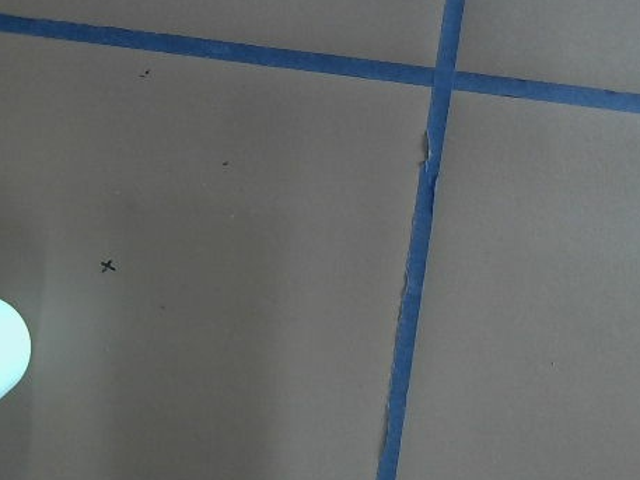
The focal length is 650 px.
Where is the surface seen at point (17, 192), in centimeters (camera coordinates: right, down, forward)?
(-16.5, -2.6, 35.1)

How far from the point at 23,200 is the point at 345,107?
0.598 feet

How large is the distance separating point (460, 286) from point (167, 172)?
169 mm

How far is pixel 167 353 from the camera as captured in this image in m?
0.35

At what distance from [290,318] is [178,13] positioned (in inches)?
6.90

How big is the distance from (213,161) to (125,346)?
112 mm

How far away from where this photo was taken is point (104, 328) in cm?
35.3

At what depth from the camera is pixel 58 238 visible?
351 mm

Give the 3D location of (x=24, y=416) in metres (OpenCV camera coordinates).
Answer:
(-0.162, 0.097, 0.356)

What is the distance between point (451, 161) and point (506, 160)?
0.03 metres

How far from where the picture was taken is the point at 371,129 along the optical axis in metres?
0.35

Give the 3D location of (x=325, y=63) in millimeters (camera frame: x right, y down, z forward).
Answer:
(3, -95, 345)

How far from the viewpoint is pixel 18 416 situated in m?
0.36

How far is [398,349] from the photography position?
35.0 cm

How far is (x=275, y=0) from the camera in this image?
0.34m

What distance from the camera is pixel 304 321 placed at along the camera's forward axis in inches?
13.81

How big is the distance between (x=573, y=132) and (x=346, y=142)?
0.12 meters

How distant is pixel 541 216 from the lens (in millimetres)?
346
